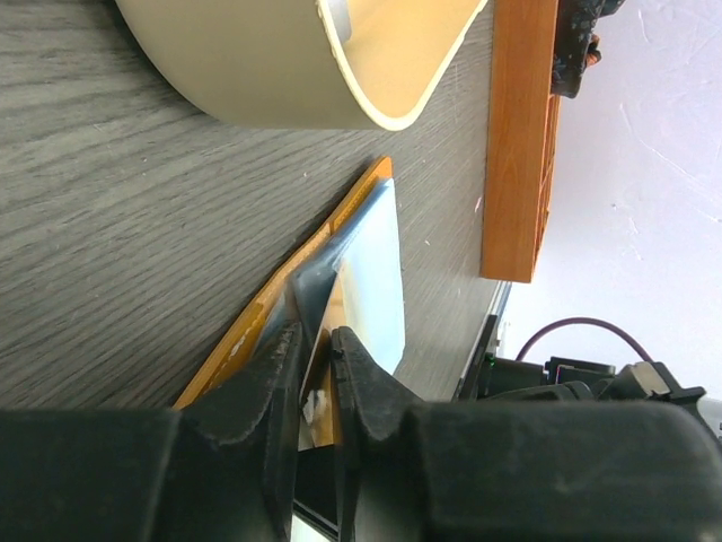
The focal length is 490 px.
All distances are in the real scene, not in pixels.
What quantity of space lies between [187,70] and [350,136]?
0.336 ft

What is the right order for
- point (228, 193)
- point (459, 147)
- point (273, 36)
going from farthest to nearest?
point (459, 147), point (228, 193), point (273, 36)

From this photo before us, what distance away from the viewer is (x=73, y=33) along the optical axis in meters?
0.076

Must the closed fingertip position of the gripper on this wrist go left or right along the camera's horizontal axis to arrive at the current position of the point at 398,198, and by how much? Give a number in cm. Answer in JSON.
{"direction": "right", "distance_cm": 3.3}

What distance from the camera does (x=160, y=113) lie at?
96mm

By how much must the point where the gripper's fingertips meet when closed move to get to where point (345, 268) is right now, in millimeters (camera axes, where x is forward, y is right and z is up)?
(16, 9, 20)

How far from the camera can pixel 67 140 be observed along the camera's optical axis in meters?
0.077

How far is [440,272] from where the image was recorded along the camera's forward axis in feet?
1.129

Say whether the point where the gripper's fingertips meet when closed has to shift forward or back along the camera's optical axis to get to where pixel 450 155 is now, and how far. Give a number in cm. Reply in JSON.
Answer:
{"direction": "forward", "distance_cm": 18.5}

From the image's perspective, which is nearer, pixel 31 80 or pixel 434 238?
pixel 31 80

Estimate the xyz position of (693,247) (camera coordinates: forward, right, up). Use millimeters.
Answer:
(686, 443, 31)

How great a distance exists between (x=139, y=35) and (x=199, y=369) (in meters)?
0.073

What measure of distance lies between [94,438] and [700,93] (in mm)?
749

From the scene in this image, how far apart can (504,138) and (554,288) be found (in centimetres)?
40.8

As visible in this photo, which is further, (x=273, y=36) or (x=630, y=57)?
(x=630, y=57)

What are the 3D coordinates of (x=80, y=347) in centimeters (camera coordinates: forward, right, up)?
(8.4, -5.1, -1.4)

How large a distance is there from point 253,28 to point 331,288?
94 millimetres

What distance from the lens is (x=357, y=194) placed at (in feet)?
0.599

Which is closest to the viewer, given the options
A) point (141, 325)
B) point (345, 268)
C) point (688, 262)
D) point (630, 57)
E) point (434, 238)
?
point (141, 325)

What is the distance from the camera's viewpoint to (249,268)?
13.0 cm

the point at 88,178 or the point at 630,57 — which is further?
the point at 630,57

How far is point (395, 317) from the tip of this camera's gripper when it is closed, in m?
0.078

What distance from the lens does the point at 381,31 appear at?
0.487 feet

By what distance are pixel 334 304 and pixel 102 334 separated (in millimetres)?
80

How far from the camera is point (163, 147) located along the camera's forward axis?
0.319 feet

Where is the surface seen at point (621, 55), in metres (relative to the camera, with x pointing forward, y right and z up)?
(0.624, 0.318, 0.264)

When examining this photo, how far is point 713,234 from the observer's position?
0.670m
